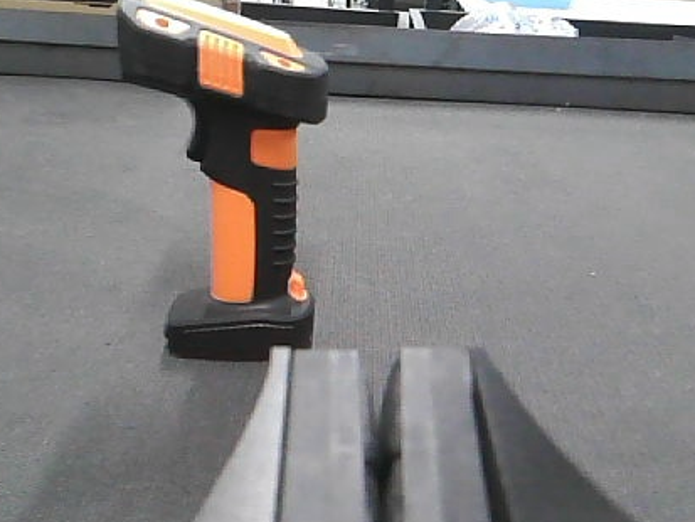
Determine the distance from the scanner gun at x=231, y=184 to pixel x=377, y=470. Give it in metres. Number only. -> 0.302
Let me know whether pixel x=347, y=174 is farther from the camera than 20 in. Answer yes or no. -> Yes.
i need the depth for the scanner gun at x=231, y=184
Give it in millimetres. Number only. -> 416
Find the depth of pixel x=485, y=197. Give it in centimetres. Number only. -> 68.7
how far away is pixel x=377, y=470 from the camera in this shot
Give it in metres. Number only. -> 0.130
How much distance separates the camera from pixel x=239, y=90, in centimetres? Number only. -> 38.2
